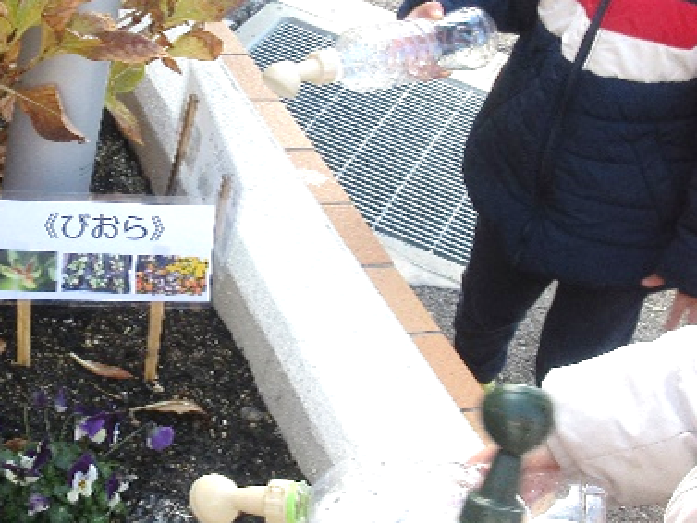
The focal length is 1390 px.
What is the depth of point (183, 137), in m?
2.227
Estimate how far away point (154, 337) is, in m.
2.127
